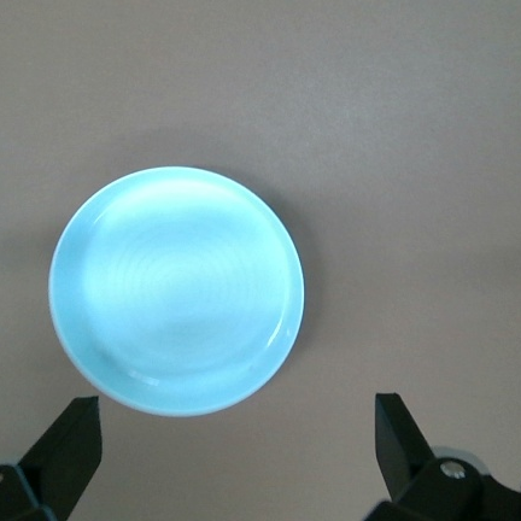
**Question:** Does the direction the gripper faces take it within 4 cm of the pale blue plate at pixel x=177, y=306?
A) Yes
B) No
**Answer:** B) No

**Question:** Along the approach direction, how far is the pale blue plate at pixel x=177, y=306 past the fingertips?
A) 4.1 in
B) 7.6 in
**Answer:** B) 7.6 in

